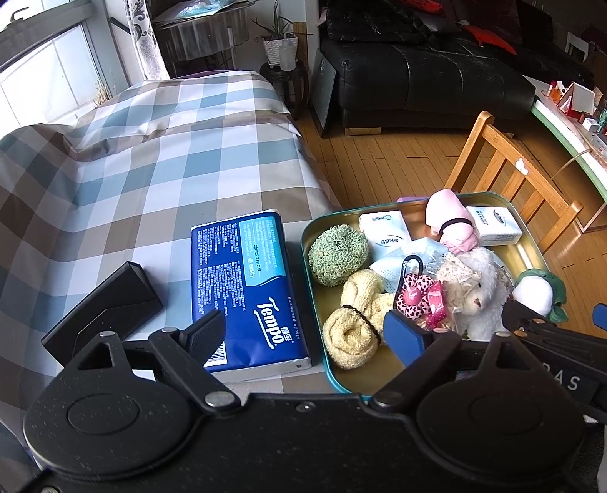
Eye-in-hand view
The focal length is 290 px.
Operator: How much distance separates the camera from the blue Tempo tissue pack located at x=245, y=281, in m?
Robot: 0.246
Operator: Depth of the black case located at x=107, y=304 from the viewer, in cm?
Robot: 25.4
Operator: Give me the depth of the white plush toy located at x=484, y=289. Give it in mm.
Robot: 201
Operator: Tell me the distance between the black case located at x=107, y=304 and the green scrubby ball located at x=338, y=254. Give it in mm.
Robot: 251
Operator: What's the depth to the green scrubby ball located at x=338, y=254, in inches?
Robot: 10.5
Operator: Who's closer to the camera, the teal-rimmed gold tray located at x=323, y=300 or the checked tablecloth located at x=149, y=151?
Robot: teal-rimmed gold tray
